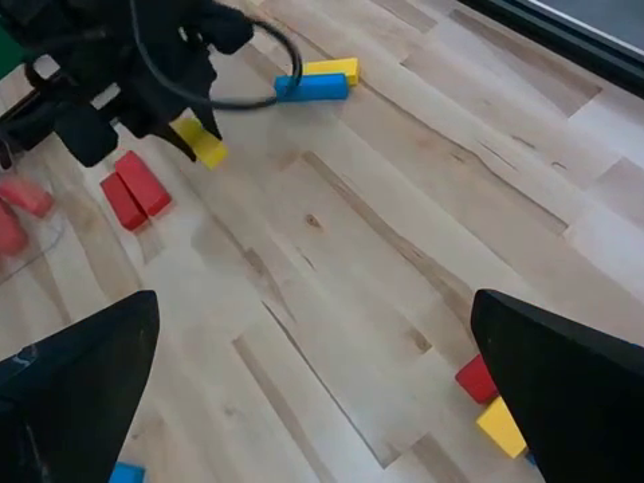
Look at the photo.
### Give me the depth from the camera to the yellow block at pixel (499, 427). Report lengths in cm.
29.2 cm

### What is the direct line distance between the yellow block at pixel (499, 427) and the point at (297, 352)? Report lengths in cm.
16.0 cm

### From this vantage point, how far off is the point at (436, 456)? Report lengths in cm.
32.0 cm

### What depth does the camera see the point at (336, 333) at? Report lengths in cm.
37.1 cm

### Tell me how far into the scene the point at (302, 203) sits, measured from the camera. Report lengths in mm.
427 mm

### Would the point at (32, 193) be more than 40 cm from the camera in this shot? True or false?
true

